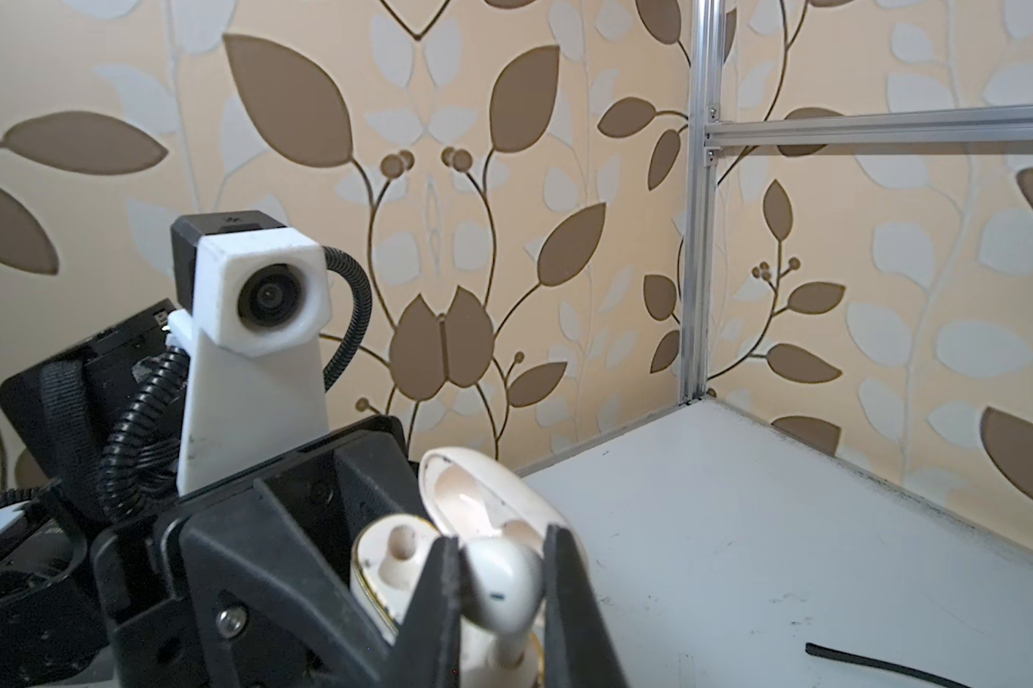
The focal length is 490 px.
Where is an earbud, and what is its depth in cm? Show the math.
Location: (502, 600)
Edges: (463, 603), (540, 602)
Size in pixels = √((540 − 463)² + (603 − 602)²) = 77 px
True size ≈ 1.2 cm
Distance from the camera = focal length × true size ÷ size in pixels = 490 × 1.2 ÷ 77 = 7.6 cm
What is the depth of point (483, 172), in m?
0.646
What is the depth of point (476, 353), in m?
0.695
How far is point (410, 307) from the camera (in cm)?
63.2
